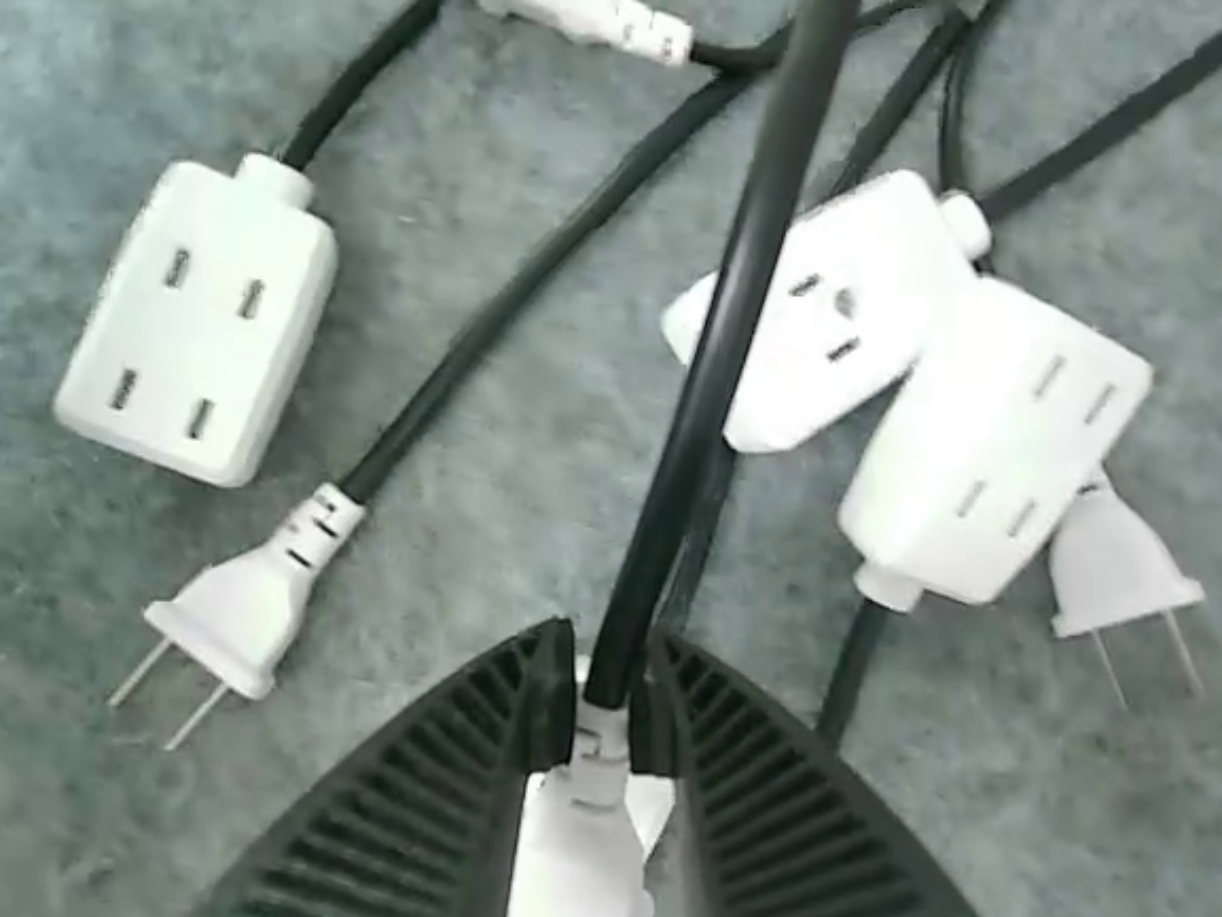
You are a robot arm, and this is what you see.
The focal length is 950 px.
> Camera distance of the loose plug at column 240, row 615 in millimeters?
168 millimetres
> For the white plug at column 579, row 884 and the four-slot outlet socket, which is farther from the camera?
the four-slot outlet socket
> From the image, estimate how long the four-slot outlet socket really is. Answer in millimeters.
56 millimetres
